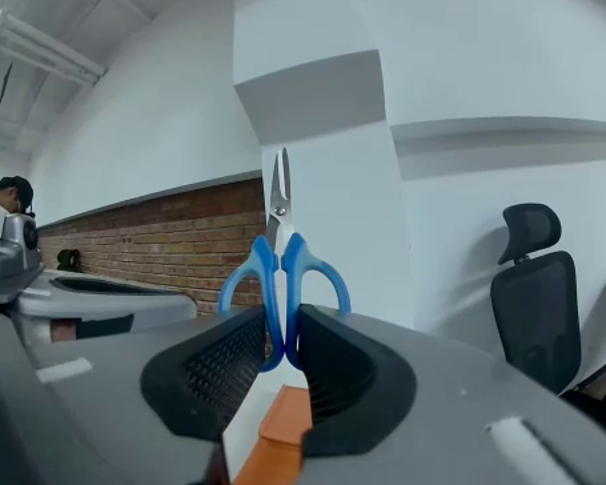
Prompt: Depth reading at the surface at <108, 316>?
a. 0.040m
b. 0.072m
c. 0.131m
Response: b

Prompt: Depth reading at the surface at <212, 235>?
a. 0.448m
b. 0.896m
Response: b

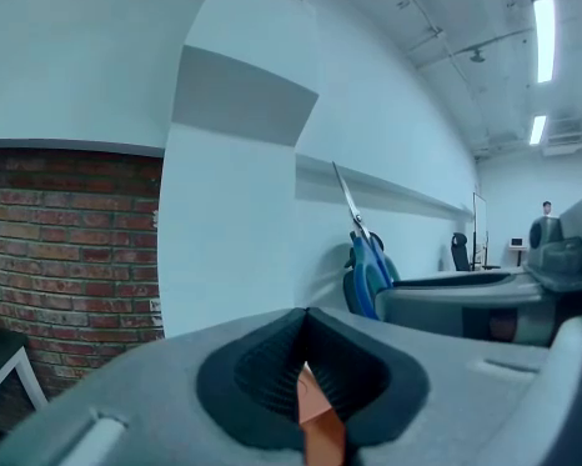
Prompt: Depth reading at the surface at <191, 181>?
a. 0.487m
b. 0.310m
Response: a

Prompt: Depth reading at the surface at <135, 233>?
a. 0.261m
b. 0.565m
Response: b

